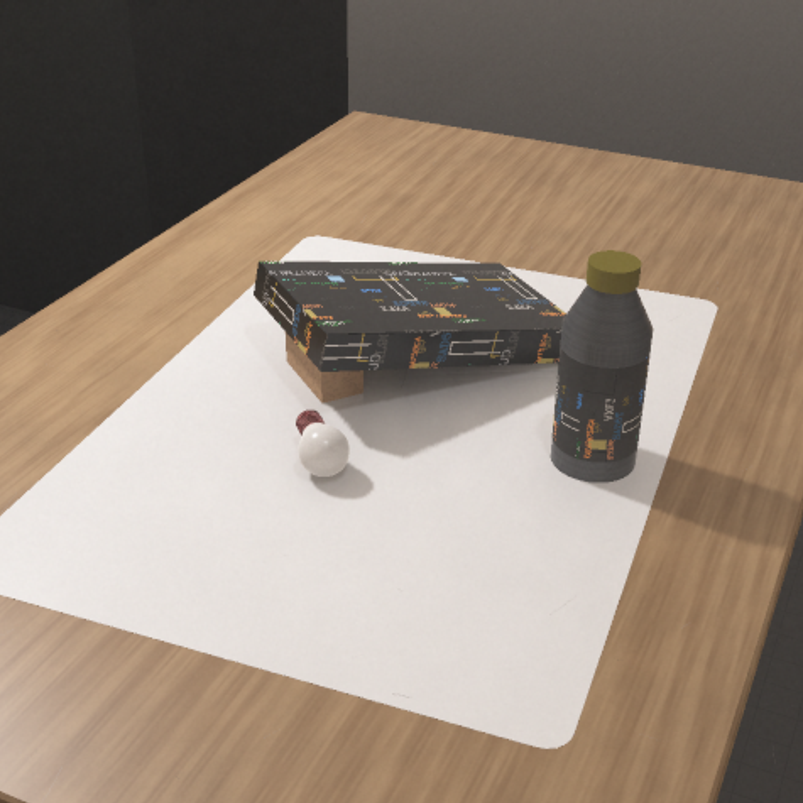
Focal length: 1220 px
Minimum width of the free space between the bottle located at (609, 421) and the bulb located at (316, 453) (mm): 125 mm
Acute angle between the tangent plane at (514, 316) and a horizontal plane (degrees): 12°
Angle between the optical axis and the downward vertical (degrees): 58°
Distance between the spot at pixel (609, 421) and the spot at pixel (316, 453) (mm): 173 mm
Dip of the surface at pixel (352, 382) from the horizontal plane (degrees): 90°
